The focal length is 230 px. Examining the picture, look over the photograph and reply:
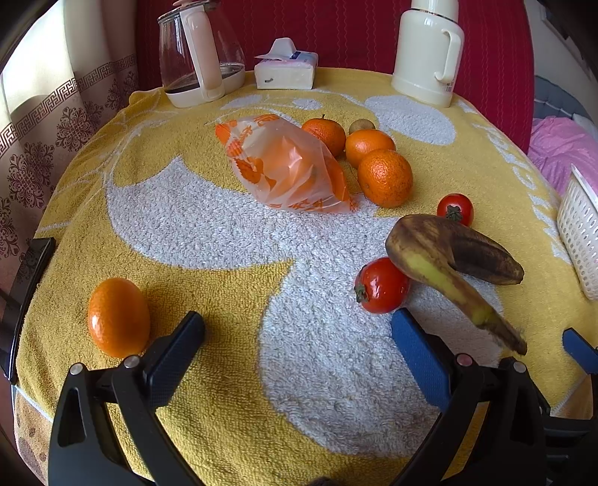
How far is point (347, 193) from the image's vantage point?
0.136m

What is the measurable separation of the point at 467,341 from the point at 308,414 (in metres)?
0.093

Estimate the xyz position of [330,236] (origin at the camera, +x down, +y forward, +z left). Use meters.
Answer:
(-0.006, 0.138, -0.021)

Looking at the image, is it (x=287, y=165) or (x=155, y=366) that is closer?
(x=155, y=366)

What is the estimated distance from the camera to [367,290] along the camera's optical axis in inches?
3.92

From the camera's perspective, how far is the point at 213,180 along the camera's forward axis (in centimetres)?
17.3

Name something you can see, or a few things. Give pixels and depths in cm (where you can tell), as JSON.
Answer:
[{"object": "glass kettle", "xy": [198, 56]}, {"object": "cream jug", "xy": [430, 52]}, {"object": "small brownish fruit", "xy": [361, 125]}, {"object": "orange-printed plastic bag", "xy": [288, 168], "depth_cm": 10.2}, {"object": "tissue pack", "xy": [287, 69], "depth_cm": 27.3}, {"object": "shiny red tomato", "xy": [381, 286], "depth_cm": 9.7}]

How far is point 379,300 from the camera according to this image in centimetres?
9.8

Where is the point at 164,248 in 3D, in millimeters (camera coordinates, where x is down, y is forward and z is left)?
(1, 136, 88)

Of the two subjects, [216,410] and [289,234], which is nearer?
[216,410]

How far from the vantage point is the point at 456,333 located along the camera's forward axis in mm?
98

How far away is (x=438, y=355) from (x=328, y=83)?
404 millimetres

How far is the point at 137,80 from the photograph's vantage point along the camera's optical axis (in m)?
0.558

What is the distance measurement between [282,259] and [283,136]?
66 mm

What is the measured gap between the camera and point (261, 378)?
0.091 metres

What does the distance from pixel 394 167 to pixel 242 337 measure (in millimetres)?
129

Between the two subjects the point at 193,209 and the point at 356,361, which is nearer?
the point at 356,361

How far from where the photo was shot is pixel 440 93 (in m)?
0.276
